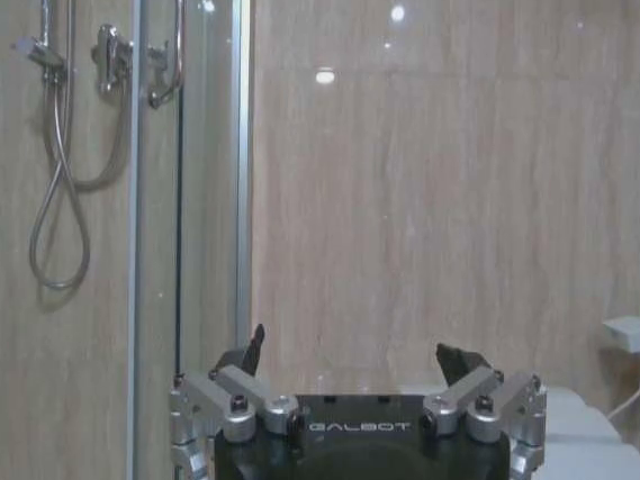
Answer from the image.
Input: distance from camera to the spot at 102,94?
Output: ~93.4 centimeters
Input: distance from camera to the spot at 507,103?
Output: ~93.8 centimeters
Input: distance from camera to the spot at 407,361?
Output: ~88.4 centimeters
Input: distance from camera to the spot at 277,82?
Output: ~95.8 centimeters
Input: distance from camera to the spot at 250,124?
Output: ~91.9 centimeters
Input: distance from camera to the spot at 463,206?
Output: ~92.1 centimeters
